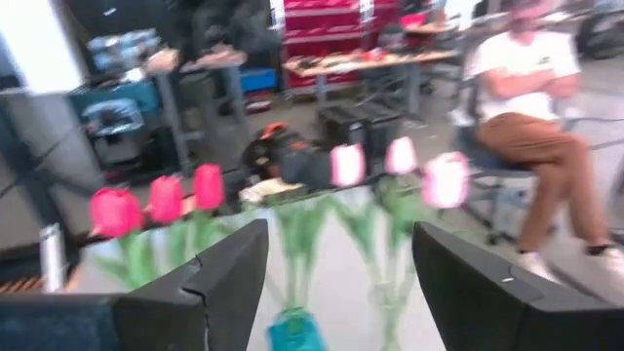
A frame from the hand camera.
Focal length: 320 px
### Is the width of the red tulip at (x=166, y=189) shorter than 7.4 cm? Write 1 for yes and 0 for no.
1

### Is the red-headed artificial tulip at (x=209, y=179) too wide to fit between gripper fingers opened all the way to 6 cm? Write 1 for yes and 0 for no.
0

